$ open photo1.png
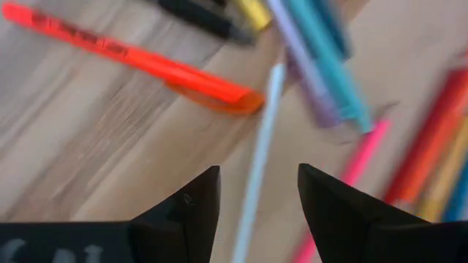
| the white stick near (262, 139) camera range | 13 cm |
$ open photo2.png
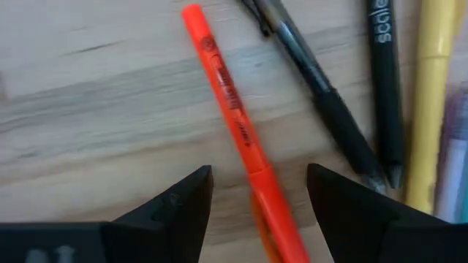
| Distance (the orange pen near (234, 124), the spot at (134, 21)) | 6 cm |
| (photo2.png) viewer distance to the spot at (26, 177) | 11 cm |
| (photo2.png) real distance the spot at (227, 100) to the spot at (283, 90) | 3 cm |
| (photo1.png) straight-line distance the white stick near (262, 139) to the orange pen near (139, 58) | 8 cm |
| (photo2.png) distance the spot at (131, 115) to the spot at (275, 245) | 9 cm |
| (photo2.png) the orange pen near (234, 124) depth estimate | 9 cm |
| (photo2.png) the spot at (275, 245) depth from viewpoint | 10 cm |
